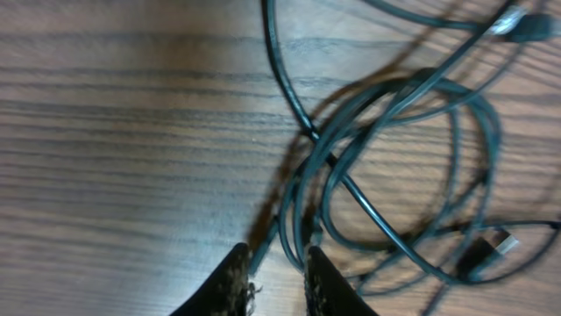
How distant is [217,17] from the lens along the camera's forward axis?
0.120 m

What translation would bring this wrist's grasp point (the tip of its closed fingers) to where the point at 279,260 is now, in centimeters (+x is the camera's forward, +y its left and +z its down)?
(7.0, 0.0, 2.5)

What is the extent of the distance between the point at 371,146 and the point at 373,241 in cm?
6.2

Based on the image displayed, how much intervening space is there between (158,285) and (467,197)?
190mm

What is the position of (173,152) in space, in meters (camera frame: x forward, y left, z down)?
(0.135, 0.051, -0.003)

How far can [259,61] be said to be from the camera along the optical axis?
12.9 centimetres

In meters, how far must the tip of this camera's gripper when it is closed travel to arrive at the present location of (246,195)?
0.058

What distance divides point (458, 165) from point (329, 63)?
0.100m

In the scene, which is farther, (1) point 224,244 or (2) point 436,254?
(2) point 436,254

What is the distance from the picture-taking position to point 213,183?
0.471 ft

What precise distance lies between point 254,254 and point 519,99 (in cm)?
17.3

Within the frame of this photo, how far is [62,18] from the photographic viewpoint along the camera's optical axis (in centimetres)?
11.1

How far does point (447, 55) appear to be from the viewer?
14.3cm

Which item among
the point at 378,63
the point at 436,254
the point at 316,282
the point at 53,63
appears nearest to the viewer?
the point at 316,282

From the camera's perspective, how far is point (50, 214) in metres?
0.134

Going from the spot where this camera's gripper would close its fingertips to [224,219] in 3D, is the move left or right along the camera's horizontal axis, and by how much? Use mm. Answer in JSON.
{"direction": "left", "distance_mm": 29}

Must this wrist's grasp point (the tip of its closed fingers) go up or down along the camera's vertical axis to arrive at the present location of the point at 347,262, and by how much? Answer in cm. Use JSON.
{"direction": "down", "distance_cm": 3.0}

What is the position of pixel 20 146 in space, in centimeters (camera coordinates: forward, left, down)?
(12.3, 11.4, -0.5)

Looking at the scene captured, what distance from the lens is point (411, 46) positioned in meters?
0.138

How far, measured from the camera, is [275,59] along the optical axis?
0.128m

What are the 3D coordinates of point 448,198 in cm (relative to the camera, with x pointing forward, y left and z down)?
(17.2, -10.2, 2.5)

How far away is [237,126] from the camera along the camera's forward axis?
0.448 feet

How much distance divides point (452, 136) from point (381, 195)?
51 mm

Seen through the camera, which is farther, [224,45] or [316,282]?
[224,45]

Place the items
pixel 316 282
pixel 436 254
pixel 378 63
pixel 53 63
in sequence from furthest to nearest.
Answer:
pixel 436 254 > pixel 378 63 > pixel 53 63 > pixel 316 282

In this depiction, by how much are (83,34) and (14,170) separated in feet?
0.226

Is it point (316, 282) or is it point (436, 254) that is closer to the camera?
point (316, 282)
